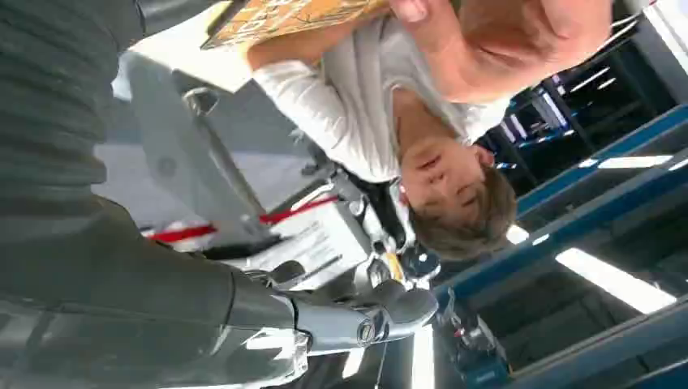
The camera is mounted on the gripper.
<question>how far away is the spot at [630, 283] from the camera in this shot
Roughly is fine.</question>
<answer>The spot at [630, 283] sits 92 inches from the camera.</answer>
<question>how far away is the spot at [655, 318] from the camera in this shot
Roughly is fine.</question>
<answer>The spot at [655, 318] sits 75 inches from the camera.</answer>
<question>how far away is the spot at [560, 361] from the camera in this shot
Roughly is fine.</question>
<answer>The spot at [560, 361] sits 79 inches from the camera.</answer>
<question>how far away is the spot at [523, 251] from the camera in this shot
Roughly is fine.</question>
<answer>The spot at [523, 251] sits 145 inches from the camera.</answer>
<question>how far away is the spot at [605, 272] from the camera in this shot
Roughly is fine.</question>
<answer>The spot at [605, 272] sits 102 inches from the camera.</answer>
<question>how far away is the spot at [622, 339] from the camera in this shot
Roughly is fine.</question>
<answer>The spot at [622, 339] sits 77 inches from the camera.</answer>
